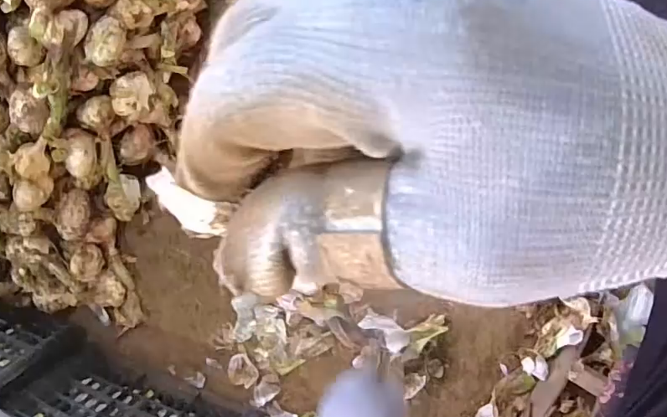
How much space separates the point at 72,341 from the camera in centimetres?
65.3

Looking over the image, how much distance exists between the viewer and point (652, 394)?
0.987ft

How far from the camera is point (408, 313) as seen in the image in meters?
0.59

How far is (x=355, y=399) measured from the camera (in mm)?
484

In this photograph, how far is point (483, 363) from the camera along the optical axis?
0.60m

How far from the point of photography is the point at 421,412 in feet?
2.04

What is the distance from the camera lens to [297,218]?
3.76 inches

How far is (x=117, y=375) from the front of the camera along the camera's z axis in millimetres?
640
